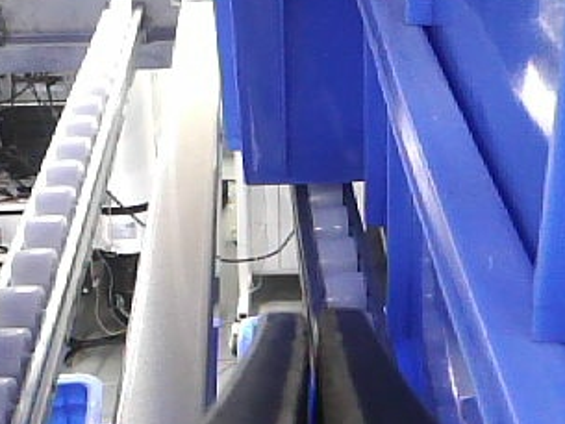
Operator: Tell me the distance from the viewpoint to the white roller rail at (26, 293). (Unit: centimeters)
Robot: around 50.4 cm
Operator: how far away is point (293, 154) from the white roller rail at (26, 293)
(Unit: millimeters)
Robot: around 172 mm
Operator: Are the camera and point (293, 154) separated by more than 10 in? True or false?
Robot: true
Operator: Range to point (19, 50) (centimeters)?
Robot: around 96.5 cm
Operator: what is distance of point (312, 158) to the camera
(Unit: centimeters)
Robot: around 55.6 cm
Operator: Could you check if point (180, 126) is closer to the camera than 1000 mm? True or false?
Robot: true
